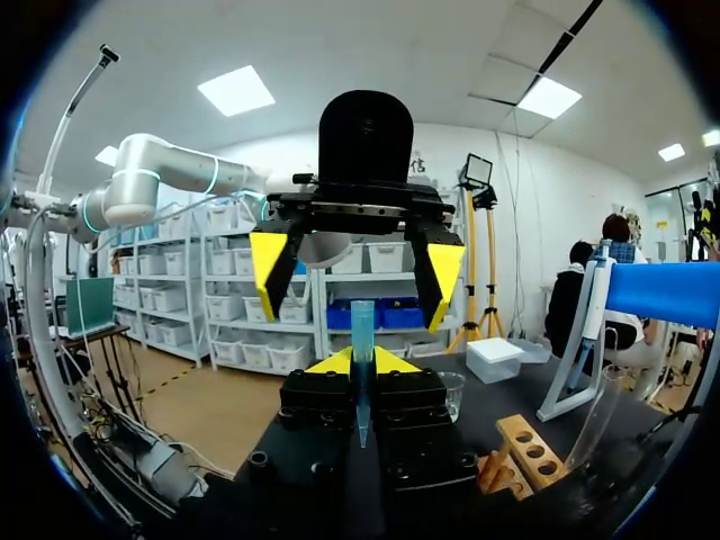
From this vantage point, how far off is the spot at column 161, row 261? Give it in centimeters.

208.0 cm

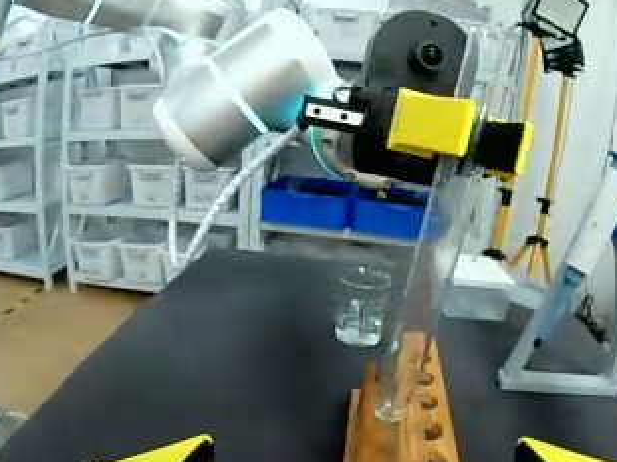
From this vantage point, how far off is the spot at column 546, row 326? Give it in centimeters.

35.0 cm

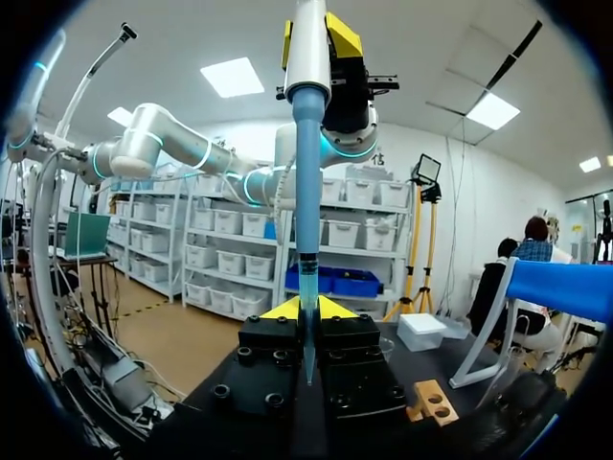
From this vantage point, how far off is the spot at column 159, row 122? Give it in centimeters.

34.3 cm

